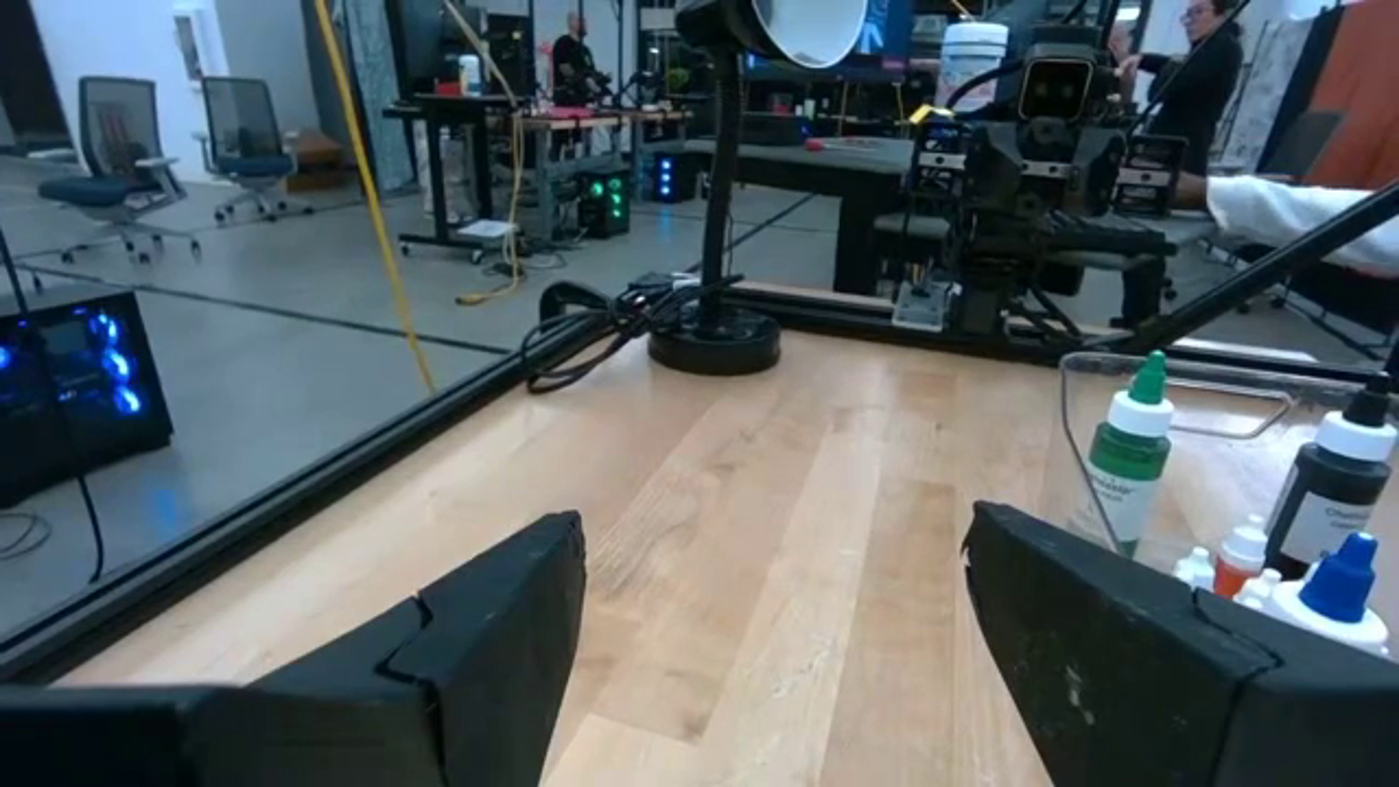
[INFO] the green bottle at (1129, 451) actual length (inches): 3.6
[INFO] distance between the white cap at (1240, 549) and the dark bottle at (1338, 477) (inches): 2.4
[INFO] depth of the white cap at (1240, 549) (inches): 13.2
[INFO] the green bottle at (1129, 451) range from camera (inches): 14.0
